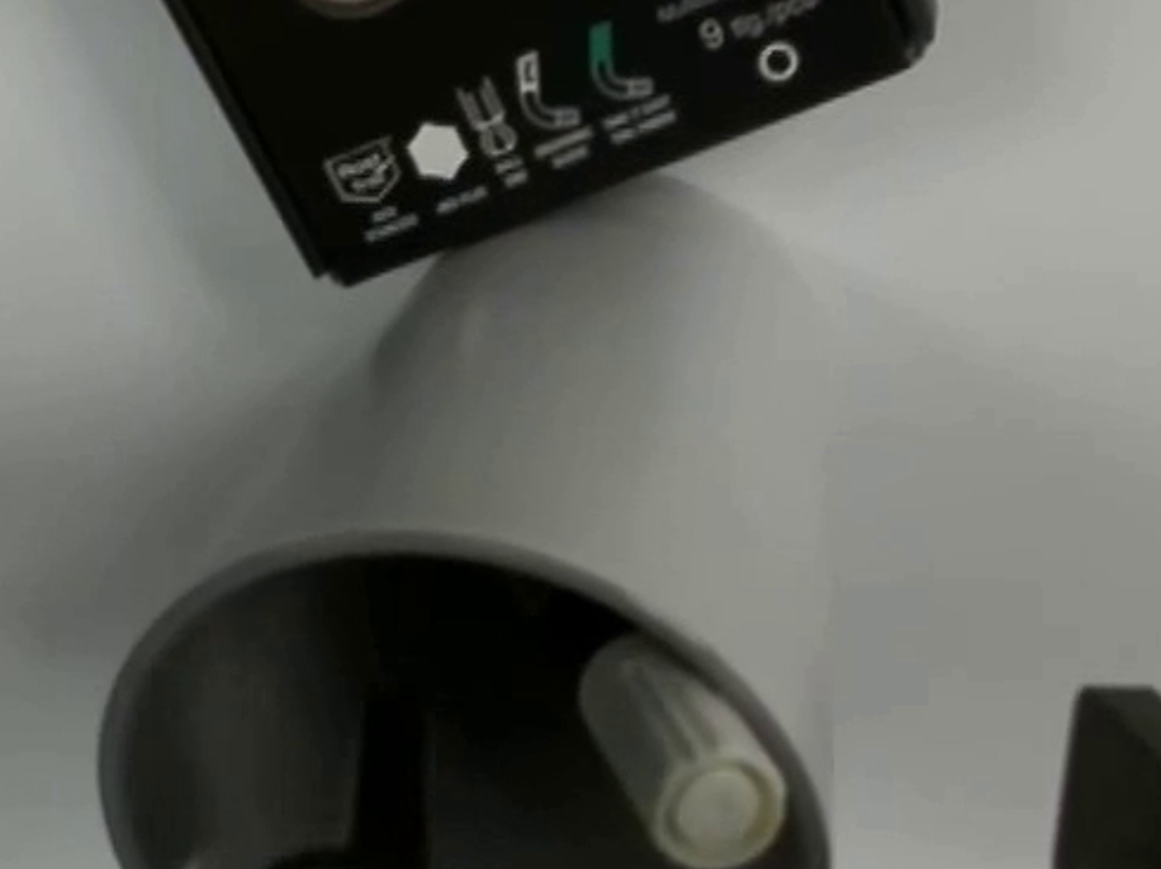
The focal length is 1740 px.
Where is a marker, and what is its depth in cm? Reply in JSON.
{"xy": [688, 761], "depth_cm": 16.6}
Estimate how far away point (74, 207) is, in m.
0.309
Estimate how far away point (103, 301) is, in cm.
31.9
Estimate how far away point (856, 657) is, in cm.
32.2
